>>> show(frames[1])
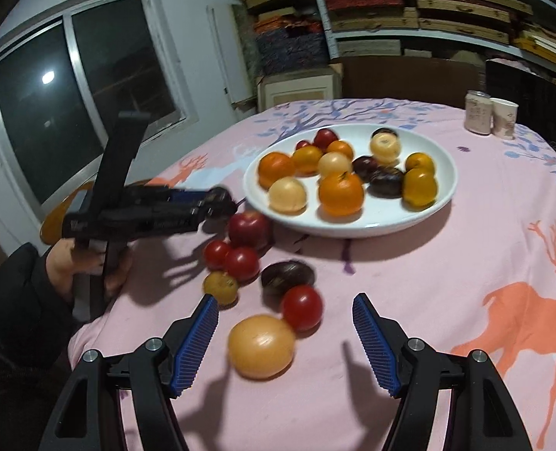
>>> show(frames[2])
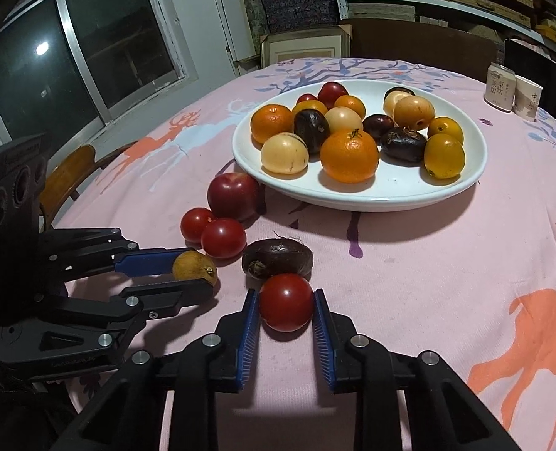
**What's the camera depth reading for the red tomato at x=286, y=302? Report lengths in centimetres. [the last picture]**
10.8

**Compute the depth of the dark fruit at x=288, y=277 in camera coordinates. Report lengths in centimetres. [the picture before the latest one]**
15.7

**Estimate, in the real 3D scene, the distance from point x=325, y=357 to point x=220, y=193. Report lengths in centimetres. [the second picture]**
13.2

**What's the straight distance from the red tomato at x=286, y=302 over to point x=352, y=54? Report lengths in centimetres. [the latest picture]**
146.4

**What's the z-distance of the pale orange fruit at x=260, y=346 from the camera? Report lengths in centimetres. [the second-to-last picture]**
12.4

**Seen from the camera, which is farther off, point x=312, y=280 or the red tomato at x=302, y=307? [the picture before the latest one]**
point x=312, y=280

